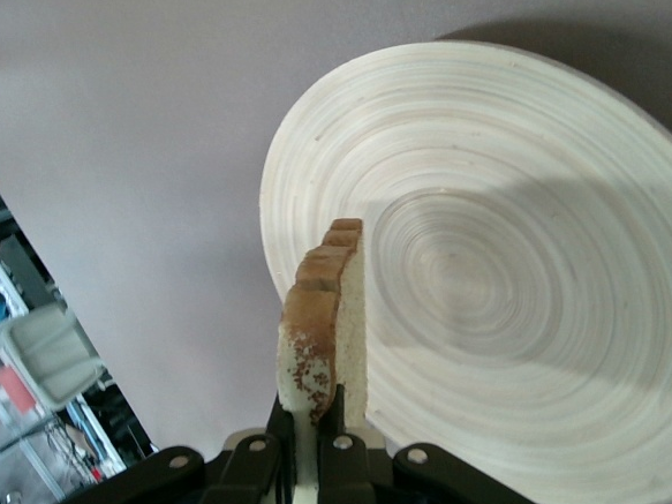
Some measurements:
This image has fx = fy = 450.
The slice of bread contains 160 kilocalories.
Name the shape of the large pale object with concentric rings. Round
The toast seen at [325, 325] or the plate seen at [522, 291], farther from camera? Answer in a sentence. Measured from the camera, the farther of the toast seen at [325, 325] and the plate seen at [522, 291] is the plate.
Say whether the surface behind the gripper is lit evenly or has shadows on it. It has shadows
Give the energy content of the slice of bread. 160 kilocalories
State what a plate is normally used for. A plate is normally used for holding or serving food.
